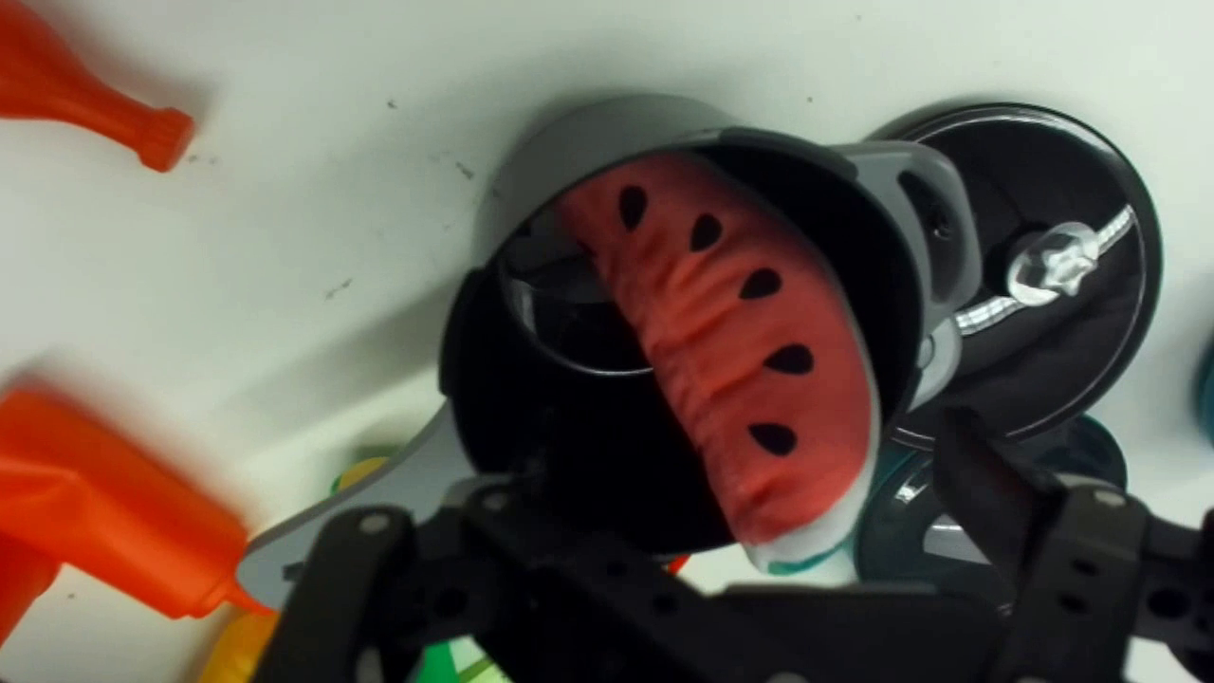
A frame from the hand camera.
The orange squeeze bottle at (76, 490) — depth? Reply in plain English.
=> 21.3 centimeters or so.
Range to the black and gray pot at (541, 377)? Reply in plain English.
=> Roughly 23.1 centimeters from the viewpoint.
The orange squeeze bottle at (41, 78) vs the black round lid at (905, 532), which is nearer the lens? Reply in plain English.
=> Going with the orange squeeze bottle.
